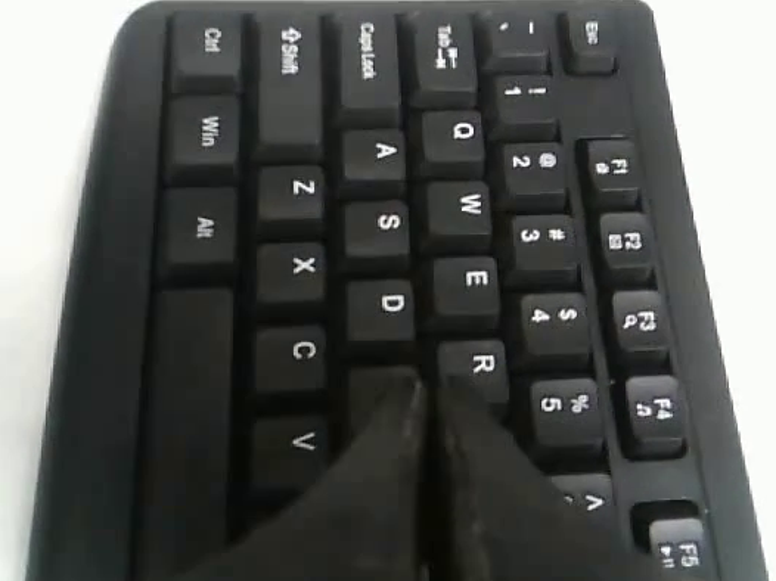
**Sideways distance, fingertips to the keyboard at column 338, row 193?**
Left by 20 mm.

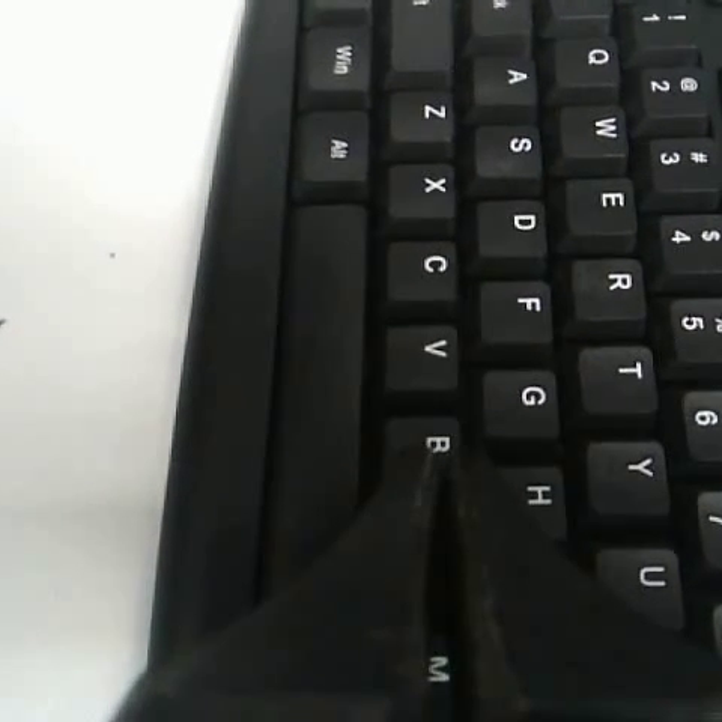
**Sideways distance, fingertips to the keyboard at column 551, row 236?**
Right by 24 mm.

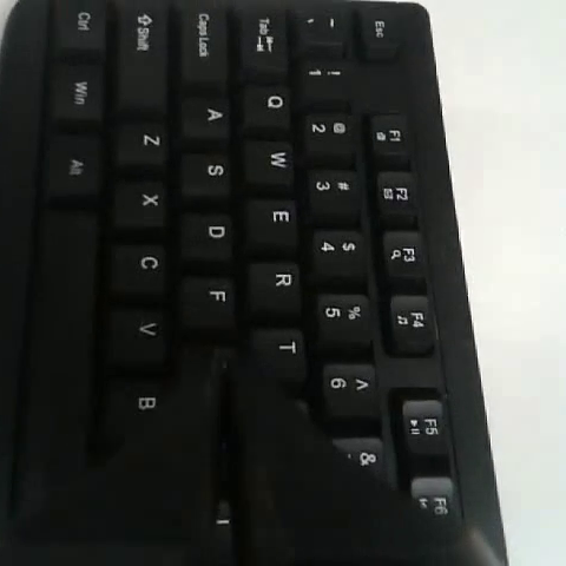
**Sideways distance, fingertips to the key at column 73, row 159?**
Left by 43 mm.

